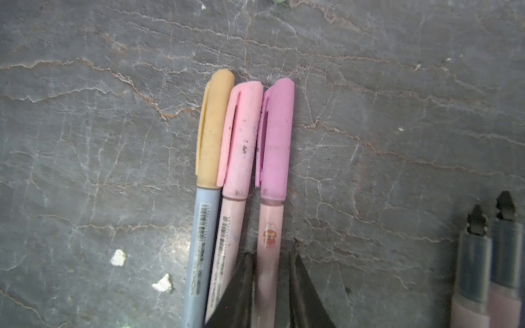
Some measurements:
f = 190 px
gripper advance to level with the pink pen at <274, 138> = 0.9 in
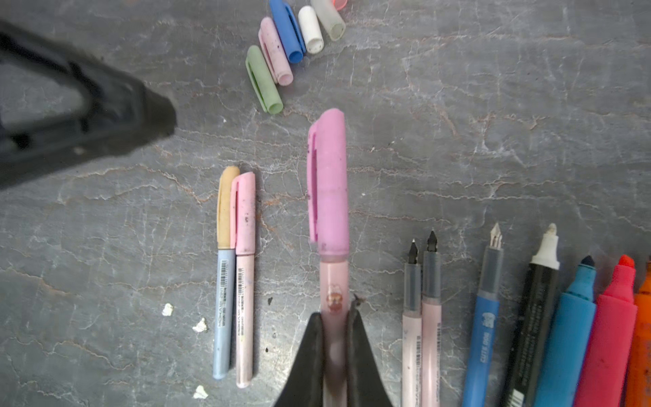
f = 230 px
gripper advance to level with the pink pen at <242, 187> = 3.7 in
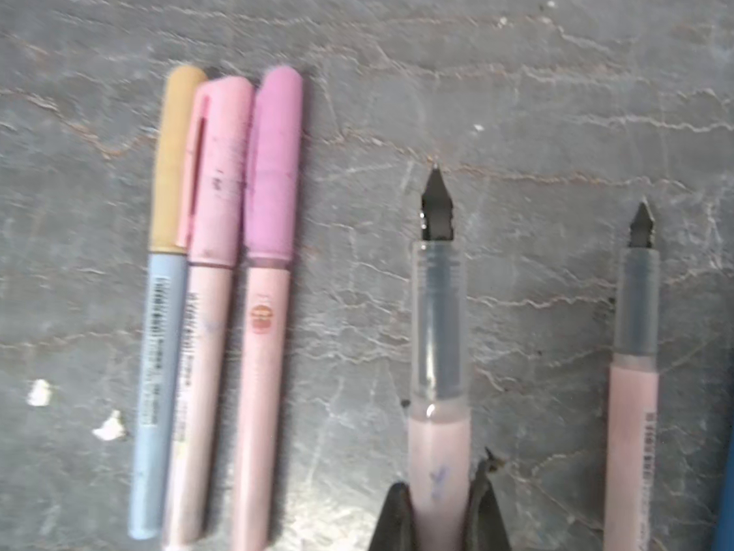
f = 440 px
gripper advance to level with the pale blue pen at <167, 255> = 2.5 in
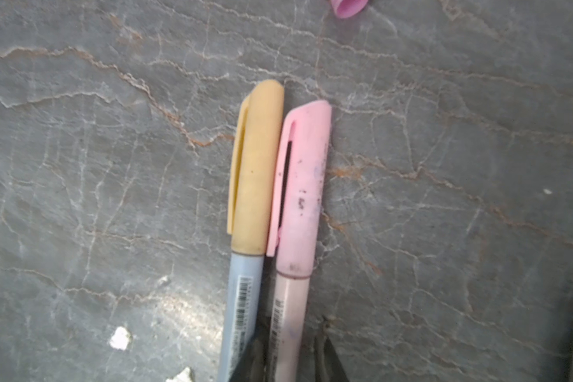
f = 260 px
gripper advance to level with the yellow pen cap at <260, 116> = 1.3 in
